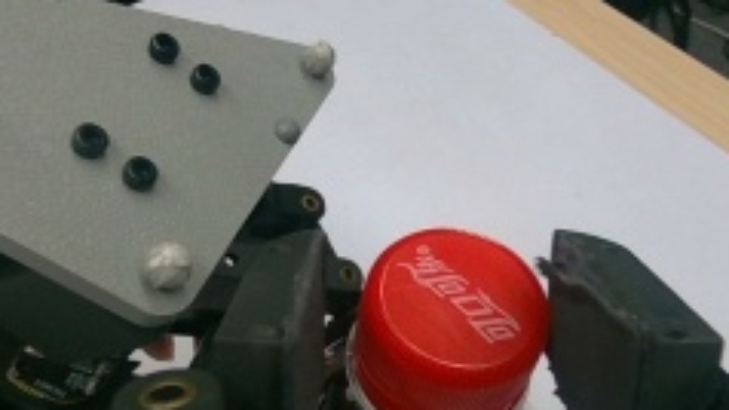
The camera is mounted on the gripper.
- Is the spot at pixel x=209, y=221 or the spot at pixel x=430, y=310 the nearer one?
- the spot at pixel x=209, y=221
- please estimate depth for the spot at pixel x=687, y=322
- 8.5 centimetres
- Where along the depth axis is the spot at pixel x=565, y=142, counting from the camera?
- 42.3 centimetres
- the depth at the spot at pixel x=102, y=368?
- 10.3 centimetres
